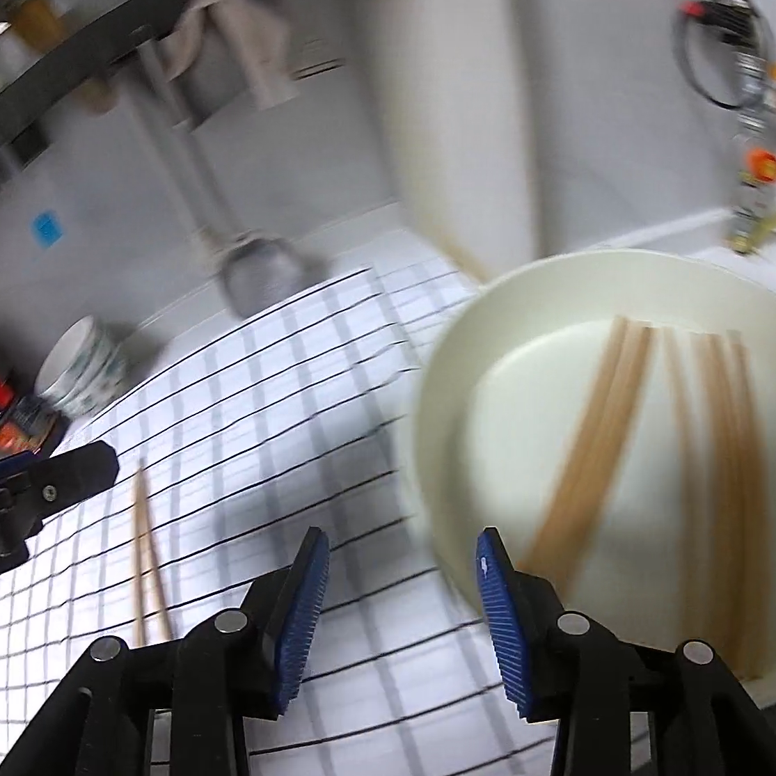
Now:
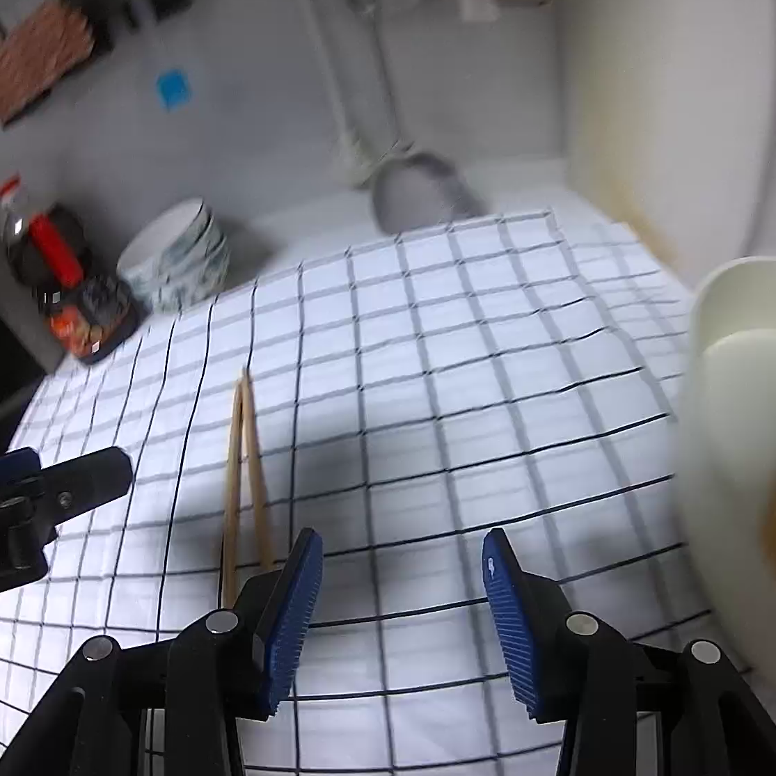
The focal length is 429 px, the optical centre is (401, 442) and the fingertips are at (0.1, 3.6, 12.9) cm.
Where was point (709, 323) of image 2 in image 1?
[492, 341]
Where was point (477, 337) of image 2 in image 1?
[304, 401]
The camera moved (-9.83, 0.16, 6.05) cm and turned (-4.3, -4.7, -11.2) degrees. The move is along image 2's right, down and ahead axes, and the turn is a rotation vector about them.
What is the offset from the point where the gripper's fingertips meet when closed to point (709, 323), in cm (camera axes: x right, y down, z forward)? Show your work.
In image 1: (492, 341)
Lens distortion: too large to triangulate
Depth ≈ 20.4 cm
Right of the camera ≈ 18.8 cm
Down from the camera ≈ -7.3 cm
Offset = (right, down, depth) - fingertips = (18.8, -7.3, 20.4) - (0.1, 3.6, 12.9) = (18.7, -10.9, 7.5) cm
If I closed now, would that point be between the fingertips? no
